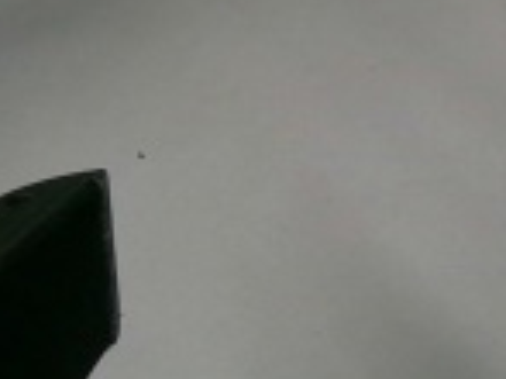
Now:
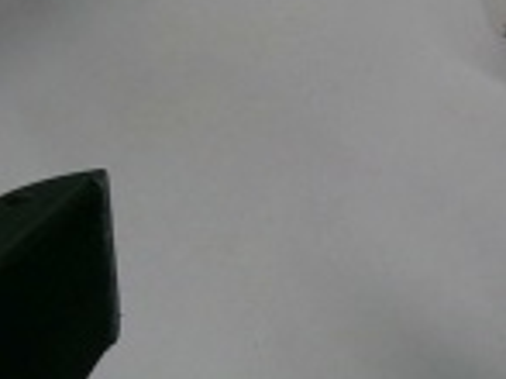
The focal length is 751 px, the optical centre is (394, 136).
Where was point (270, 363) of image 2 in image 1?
[330, 351]
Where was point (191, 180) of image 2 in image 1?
[243, 155]
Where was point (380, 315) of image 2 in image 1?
[447, 306]
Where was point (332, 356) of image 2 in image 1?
[396, 347]
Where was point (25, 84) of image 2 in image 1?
[67, 47]
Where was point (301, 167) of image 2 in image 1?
[360, 147]
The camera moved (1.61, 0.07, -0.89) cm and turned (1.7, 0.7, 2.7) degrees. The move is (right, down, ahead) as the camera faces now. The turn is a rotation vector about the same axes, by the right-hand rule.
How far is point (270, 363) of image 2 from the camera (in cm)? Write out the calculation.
In image 1: (330, 351)
Lens distortion: small
Corrected for the turn = (330, 351) rotated by (-1.7, -0.7, -2.7) degrees = (331, 379)
Shift in x = 331 − 270 = 61 px
Pixels from centre = 331 − 394 = -63 px
Depth = (focal length × move right − pixels from centre × move ahead) ÷ shift = (751 × 1.61 − (-63) × (-0.89)) ÷ 61 = (1209.11 − 56.07) ÷ 61 = 1153.04 ÷ 61 = 18.9 cm
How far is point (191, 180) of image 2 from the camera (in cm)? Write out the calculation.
In image 1: (243, 155)
Lens distortion: small
Corrected for the turn = (243, 155) rotated by (-1.7, -0.7, -2.7) degrees = (235, 185)
Shift in x = 235 − 191 = 44 px
Pixels from centre = 235 − 394 = -159 px
Depth = (focal length × move right − pixels from centre × move ahead) ÷ shift = (751 × 1.61 − (-159) × (-0.89)) ÷ 44 = (1209.11 − 141.51) ÷ 44 = 1067.6 ÷ 44 = 24.3 cm
